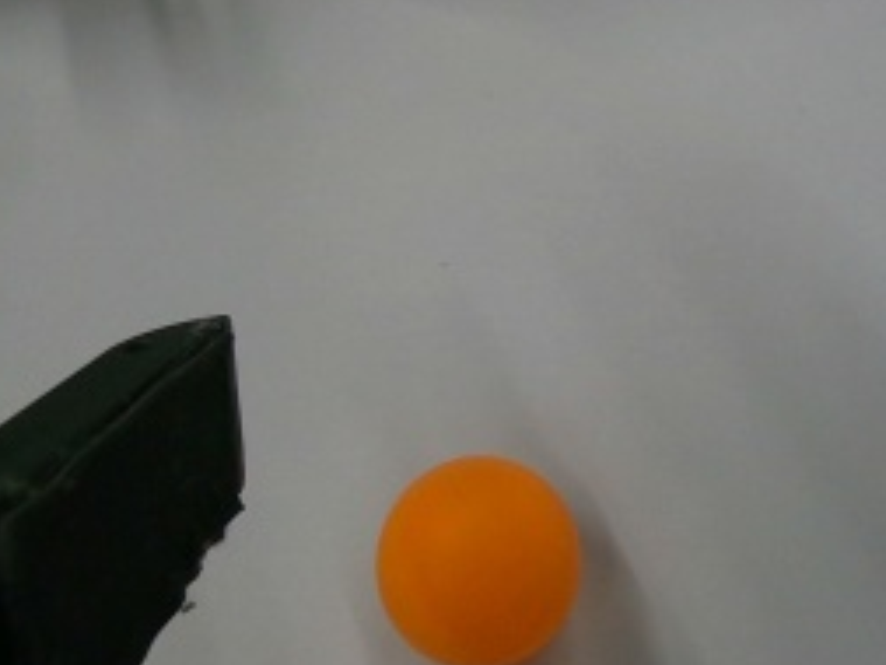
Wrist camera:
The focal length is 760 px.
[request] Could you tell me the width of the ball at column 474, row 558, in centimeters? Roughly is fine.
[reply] 4 centimeters
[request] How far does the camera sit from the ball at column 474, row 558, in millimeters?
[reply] 137 millimeters
